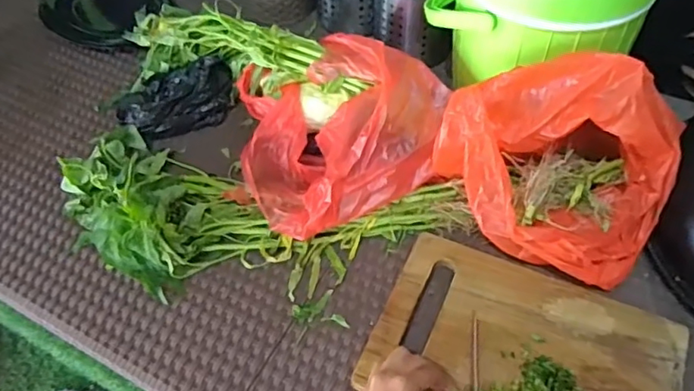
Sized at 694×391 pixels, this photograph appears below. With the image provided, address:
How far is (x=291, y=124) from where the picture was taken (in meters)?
0.724

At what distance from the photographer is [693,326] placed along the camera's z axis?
23.75 inches

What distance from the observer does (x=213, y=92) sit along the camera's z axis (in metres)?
0.799

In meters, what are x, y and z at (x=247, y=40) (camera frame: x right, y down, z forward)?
(-0.143, -0.222, 0.807)

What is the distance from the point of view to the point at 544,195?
58.6 cm

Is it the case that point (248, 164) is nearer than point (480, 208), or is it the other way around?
point (480, 208)

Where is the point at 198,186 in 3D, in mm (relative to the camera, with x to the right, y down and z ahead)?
(-193, -12, 733)

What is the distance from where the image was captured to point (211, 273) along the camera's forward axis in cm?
66.5

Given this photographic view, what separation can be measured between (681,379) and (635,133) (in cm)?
24.8

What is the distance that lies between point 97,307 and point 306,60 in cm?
39.8

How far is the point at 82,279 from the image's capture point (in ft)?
2.197

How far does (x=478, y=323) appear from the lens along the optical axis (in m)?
0.584

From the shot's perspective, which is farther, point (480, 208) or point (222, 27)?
point (222, 27)

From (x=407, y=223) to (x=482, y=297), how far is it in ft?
0.420

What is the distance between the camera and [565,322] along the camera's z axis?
0.590m

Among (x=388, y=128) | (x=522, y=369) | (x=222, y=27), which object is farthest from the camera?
(x=222, y=27)

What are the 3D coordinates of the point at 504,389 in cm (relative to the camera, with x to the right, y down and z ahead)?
(15.4, 19.0, 55.1)

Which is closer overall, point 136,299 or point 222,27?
point 136,299

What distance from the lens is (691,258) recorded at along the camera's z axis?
60.7 cm

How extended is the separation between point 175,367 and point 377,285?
23.7 centimetres

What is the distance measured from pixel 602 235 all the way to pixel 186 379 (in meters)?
0.464

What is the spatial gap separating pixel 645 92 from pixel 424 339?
0.340 metres

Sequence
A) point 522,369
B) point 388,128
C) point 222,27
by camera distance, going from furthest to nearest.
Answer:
1. point 222,27
2. point 388,128
3. point 522,369
